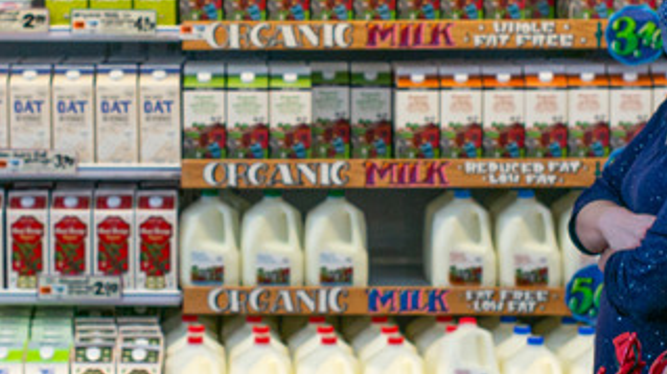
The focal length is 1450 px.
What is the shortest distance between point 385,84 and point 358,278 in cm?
54

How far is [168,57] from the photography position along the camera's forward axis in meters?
4.26

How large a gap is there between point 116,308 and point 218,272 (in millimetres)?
464

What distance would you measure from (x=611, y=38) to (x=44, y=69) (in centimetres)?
153

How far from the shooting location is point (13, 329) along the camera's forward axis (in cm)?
401

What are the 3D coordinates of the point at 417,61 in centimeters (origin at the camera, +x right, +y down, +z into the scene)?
(24, -36, 413)

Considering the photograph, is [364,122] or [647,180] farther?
[364,122]

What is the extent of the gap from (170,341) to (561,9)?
142 cm

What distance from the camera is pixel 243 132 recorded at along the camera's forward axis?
392 cm

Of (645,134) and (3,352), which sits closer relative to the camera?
(645,134)

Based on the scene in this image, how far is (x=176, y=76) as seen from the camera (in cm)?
395

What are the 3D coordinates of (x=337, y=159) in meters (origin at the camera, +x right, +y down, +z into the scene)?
(0.01, -0.07, 3.89)

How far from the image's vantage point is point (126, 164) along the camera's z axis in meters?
3.94

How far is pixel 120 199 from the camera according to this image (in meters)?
3.98

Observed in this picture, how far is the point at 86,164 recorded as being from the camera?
155 inches

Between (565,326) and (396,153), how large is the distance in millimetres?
710

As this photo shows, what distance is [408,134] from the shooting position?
154 inches

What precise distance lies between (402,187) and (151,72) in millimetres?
753

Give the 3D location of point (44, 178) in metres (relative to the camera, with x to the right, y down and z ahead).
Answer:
(-0.84, -0.02, 4.20)

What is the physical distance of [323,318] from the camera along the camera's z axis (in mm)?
4215

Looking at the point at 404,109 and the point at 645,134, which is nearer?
the point at 645,134
